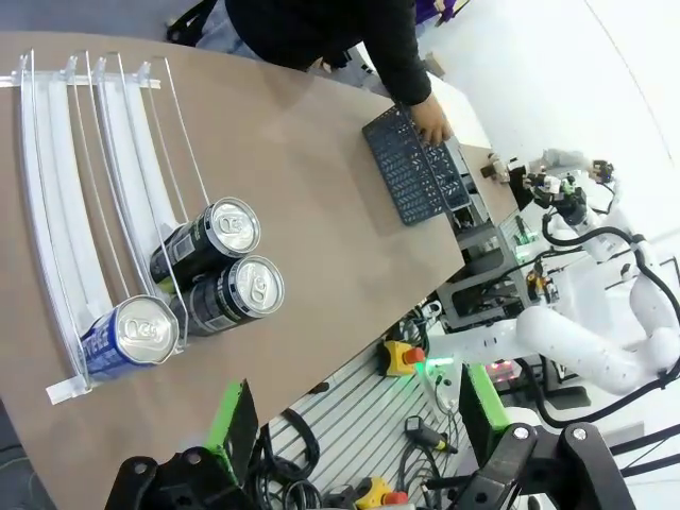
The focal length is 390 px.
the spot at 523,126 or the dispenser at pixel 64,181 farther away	spot at 523,126
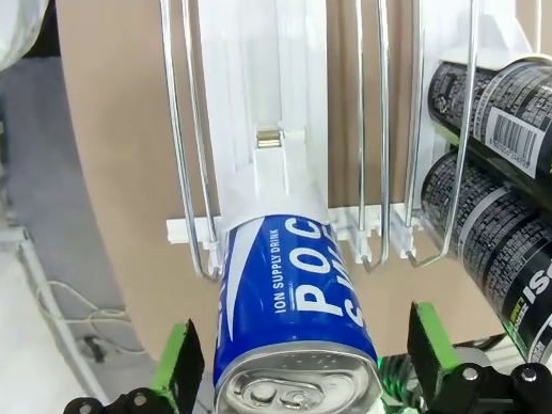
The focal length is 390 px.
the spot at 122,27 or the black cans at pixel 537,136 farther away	spot at 122,27
